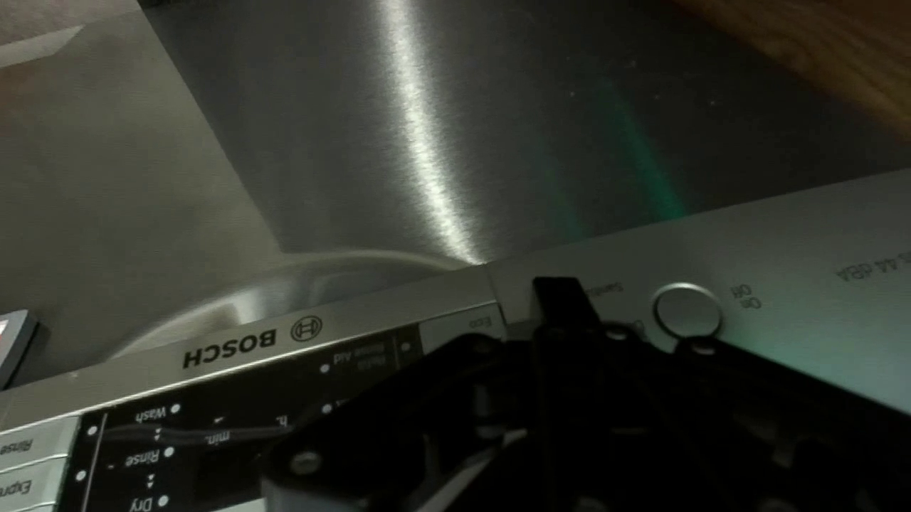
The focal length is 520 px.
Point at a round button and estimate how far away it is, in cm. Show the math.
Location: (687, 313)
Opposite edges: (655, 313), (718, 307)
Apparent size = sqrt((718 - 655)**2 + (313 - 307)**2) = 63 px
Actual size ~ 2.0 cm
Distance from the camera = focal length * actual size / apparent size = 520 * 2.0 / 63 = 16.5 cm
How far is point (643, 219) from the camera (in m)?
0.23
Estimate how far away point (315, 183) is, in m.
0.30
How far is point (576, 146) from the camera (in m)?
0.28
